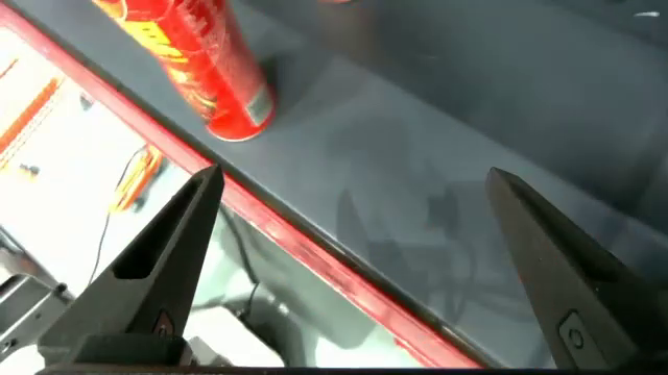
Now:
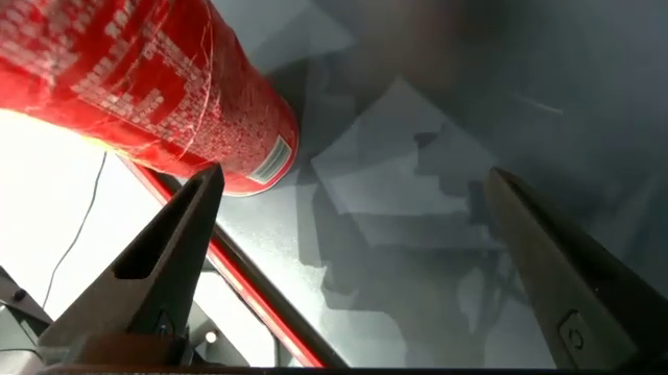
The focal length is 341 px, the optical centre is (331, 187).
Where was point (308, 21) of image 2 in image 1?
[276, 30]
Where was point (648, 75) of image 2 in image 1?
[507, 33]
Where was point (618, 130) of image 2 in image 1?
[494, 69]
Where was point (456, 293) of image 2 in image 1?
[400, 187]
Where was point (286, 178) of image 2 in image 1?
[271, 125]
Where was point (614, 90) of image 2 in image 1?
[486, 45]
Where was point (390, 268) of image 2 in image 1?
[351, 177]
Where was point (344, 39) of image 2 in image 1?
[302, 38]
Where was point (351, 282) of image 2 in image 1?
[325, 191]
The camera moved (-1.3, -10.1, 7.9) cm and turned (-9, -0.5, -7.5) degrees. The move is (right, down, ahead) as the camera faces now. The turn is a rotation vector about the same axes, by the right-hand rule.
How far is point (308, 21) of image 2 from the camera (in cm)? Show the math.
Match in image 1: (276, 30)
Lens distortion: small
Corrected for the turn = (276, 30) rotated by (9, 0.5, 7.5) degrees = (301, -47)
Disparity in y = -47 - 21 = -68 px
Pixels from centre = -47 - 187 = -234 px
Depth = (focal length * move down - pixels from centre * move ahead) / disparity = (341 * (-10.1) - (-234) * 7.9) / (-68) = (-3444.1 - (-1848.6)) / (-68) = -1595.5 / (-68) = 23.5 cm
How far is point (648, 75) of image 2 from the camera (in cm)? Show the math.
Match in image 1: (507, 33)
Lens distortion: small
Corrected for the turn = (507, 33) rotated by (9, 0.5, 7.5) degrees = (550, -10)
Disparity in x = 550 - 648 = -98 px
Pixels from centre = 550 - 331 = 219 px
Depth = (focal length * move right - pixels from centre * move ahead) / disparity = (341 * (-1.3) - 219 * 7.9) / (-98) = (-443.3 - 1730.1) / (-98) = -2173.4 / (-98) = 22.2 cm
